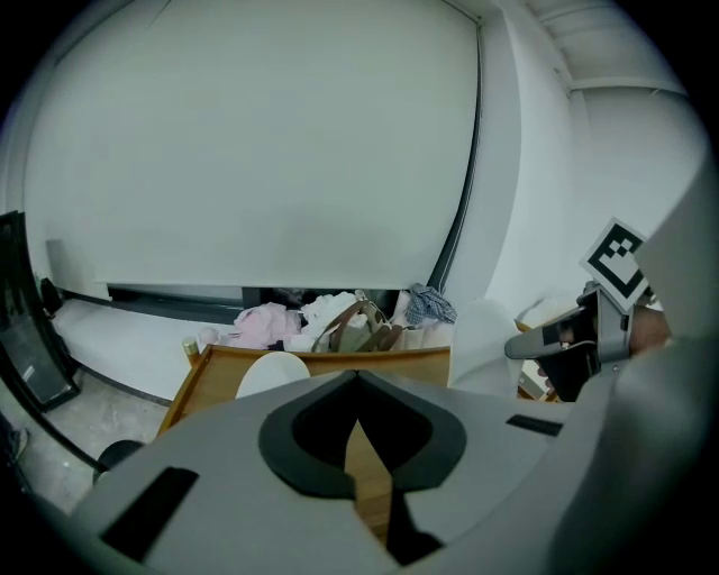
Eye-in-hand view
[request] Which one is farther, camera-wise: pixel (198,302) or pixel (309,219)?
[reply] Pixel (198,302).
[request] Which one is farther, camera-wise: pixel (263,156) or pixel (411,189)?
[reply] Pixel (411,189).
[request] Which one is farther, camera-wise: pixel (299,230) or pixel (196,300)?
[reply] Pixel (196,300).
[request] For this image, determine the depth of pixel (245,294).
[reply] Approx. 607mm.
